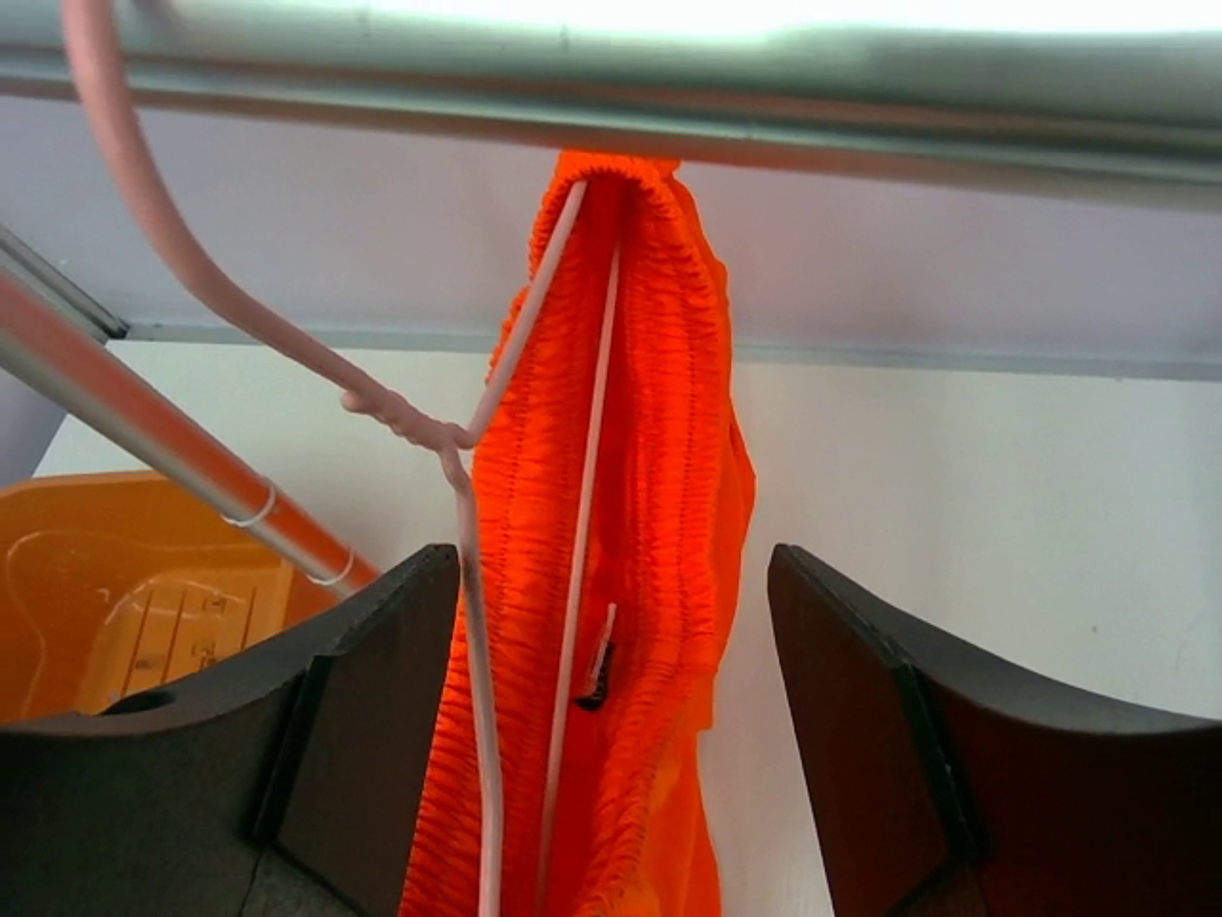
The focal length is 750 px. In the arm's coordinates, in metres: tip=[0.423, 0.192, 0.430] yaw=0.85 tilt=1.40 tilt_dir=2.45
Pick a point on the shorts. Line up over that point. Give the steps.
Shorts: at (650, 440)
Spot straight below the gripper: (673, 701)
Gap right in the image ~ -0.004 m
Gap up in the image ~ 0.096 m
Image right, in the arm's axes = (cos(yaw), sin(yaw)) = (cos(0.85), sin(0.85)) = (0.660, 0.751)
Image up, in the arm's axes = (-sin(yaw), cos(yaw)) = (-0.751, 0.660)
Move = gap right * image right + gap up * image up = -0.004 * (0.660, 0.751) + 0.096 * (-0.751, 0.660) = (-0.075, 0.060) m
Goal = tip + move = (0.423, 0.192) + (-0.075, 0.060) = (0.348, 0.252) m
Length of the move = sqrt((-0.075)**2 + 0.060**2) = 0.096 m
Lined up already (within 0.02 m)? 0.096 >= 0.02, so no
